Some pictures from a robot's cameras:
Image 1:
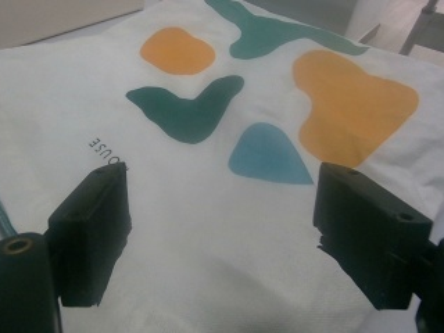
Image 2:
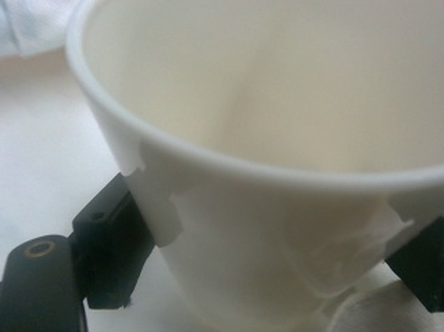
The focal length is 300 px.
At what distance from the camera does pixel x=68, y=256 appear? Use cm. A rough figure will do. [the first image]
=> 7 cm
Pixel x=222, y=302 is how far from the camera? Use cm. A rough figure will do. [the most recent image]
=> 8 cm
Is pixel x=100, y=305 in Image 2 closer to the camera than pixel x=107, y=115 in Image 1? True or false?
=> true
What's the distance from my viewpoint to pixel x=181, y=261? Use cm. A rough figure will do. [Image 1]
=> 17 cm
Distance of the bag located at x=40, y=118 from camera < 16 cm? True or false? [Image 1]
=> false
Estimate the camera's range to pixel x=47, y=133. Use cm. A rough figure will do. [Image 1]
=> 25 cm
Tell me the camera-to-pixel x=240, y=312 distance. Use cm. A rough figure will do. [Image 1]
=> 15 cm
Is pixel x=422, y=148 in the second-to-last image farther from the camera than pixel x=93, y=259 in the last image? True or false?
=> true
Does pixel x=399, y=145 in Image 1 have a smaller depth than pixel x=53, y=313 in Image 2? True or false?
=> false
